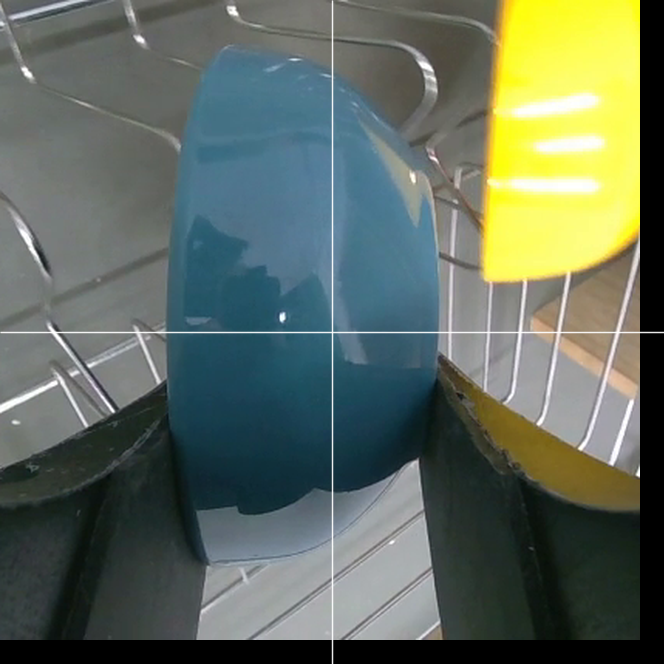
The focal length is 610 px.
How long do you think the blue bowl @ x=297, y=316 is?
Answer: 89 mm
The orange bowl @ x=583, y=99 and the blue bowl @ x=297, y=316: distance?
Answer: 108 mm
